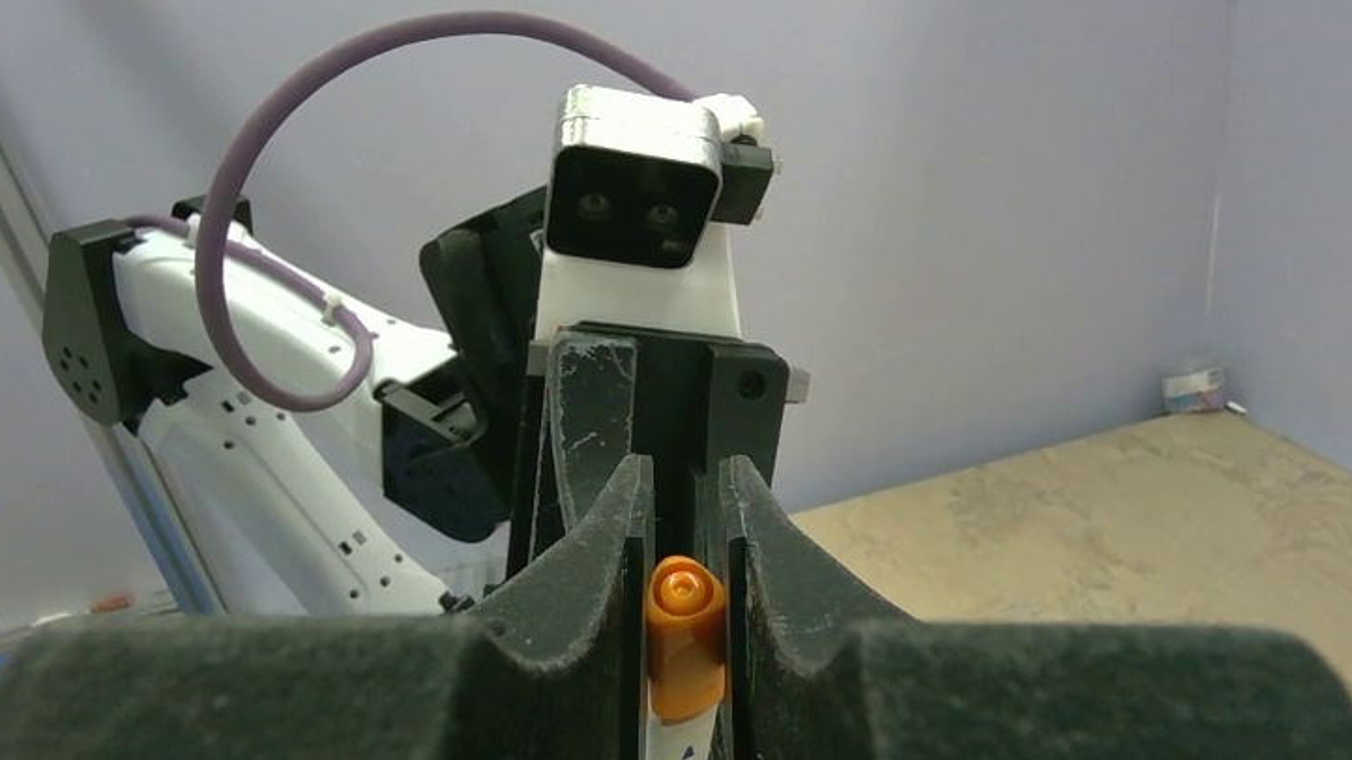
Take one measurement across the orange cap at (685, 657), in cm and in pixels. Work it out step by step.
Actual span ≈ 2.5 cm
Edges: (685, 556), (685, 717)
Span in pixels = 717 − 556 = 161 px
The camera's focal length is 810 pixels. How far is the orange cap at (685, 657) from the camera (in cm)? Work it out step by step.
Distance from the camera = focal length × actual span / span in pixels = 810 × 2.5 / 161 = 12.6 cm
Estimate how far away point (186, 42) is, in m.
0.594
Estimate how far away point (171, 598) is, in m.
0.787
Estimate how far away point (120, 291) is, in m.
0.394
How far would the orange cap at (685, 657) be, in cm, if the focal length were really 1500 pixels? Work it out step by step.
Distance from the camera = focal length × actual span / span in pixels = 1500 × 2.5 / 161 = 23.3 cm
